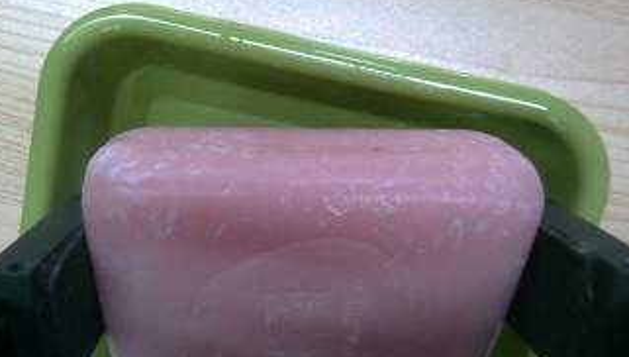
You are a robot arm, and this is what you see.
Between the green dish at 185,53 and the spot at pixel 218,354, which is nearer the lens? I'd say the spot at pixel 218,354.
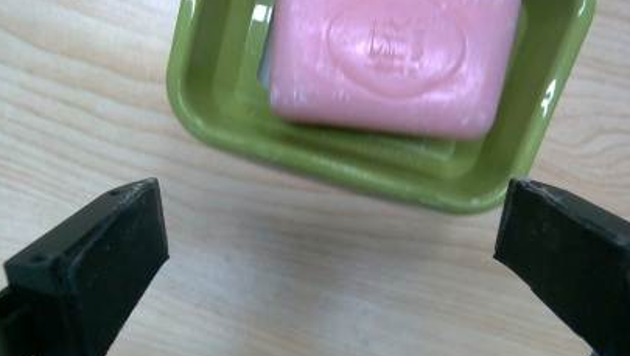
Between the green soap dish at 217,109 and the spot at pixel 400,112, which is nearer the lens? I'd say the spot at pixel 400,112.
